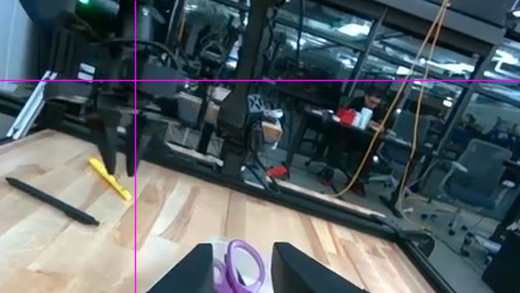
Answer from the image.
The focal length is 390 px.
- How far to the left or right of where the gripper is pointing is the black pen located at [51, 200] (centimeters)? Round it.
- Left by 21 cm.
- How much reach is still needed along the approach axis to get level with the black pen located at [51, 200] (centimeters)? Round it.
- 36 cm.
